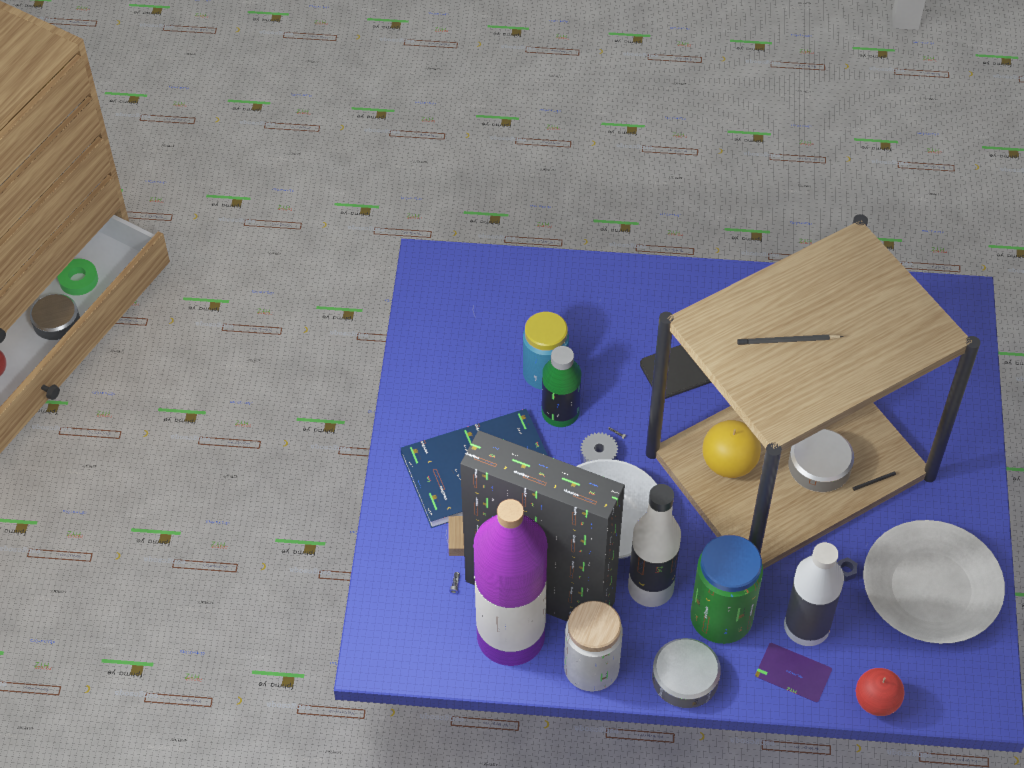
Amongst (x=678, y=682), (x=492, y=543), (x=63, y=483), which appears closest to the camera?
(x=492, y=543)

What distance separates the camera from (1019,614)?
3.24 metres

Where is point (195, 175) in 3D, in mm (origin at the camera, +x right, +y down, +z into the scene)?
(-609, -401, 3788)

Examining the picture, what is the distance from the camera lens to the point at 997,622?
2.55 metres

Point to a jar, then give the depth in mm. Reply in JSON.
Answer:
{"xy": [593, 646], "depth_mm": 2397}

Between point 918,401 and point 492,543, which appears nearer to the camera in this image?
point 492,543

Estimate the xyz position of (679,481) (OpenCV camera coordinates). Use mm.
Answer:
(226, 132, 2656)

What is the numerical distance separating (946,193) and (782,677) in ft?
5.03

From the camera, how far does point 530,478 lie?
2.33 meters

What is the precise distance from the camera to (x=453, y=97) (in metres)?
3.90

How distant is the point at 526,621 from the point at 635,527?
182 millimetres

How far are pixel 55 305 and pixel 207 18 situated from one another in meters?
0.80

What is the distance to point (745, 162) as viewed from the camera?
3.81m

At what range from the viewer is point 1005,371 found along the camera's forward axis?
3.52 m

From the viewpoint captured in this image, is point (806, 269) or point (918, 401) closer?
point (806, 269)

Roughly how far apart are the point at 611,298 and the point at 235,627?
0.88 meters

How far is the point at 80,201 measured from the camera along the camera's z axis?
3.46 metres

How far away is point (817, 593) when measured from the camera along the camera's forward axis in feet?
7.95
